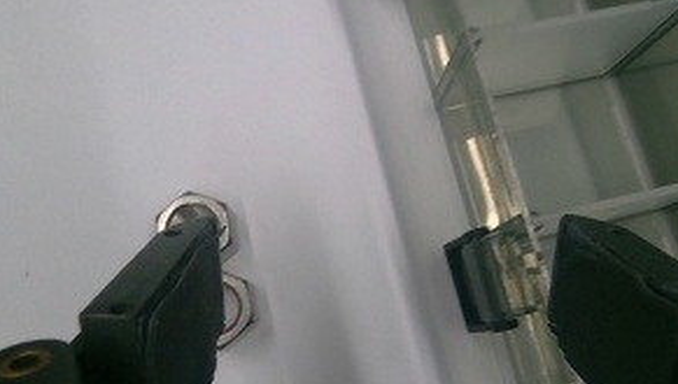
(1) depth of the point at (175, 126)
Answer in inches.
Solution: 6.4in
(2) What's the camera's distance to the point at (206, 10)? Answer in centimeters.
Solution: 17.3cm
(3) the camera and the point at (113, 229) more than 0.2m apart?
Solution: No
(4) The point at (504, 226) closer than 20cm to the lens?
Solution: Yes
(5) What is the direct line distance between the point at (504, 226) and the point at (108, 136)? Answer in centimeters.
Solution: 12.2cm
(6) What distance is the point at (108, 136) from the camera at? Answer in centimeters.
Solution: 16.0cm
